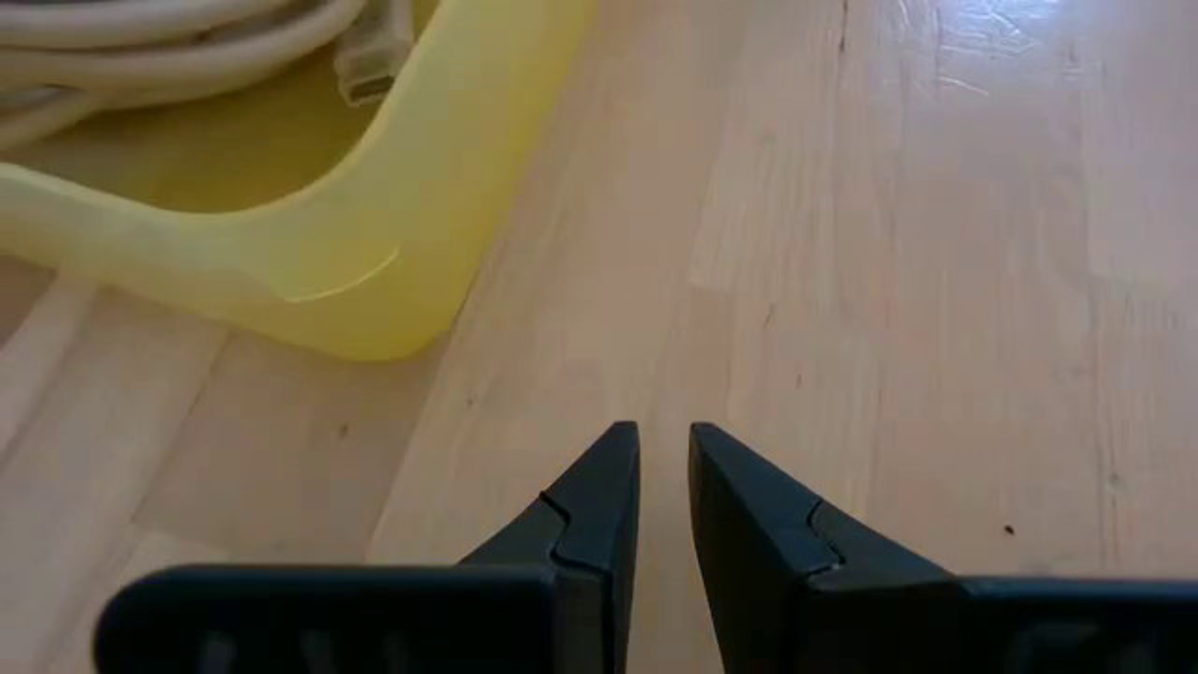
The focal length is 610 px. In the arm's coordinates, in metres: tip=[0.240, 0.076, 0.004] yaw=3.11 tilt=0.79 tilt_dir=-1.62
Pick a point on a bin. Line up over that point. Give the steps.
Bin: pixel (289, 212)
Going straight down, the gripper lands at: (652, 471)
Offset right in the image: about -0.056 m
Offset up in the image: about 0.024 m
Image right, in the arm's axes = (cos(yaw), sin(yaw)) = (cos(3.11), sin(3.11)) = (-1.000, 0.032)
Image up, in the arm's axes = (-sin(yaw), cos(yaw)) = (-0.032, -1.000)
Move = offset right * image right + offset up * image up = -0.056 * (-1.000, 0.032) + 0.024 * (-0.032, -1.000) = (0.055, -0.026) m
New position = tip + move = (0.240, 0.076) + (0.055, -0.026) = (0.295, 0.050) m
Length of the move = sqrt(0.055^2 + (-0.026)^2) = 0.061 m
Lined up to begin with (within 0.02 m)? 0.061 >= 0.02, so no
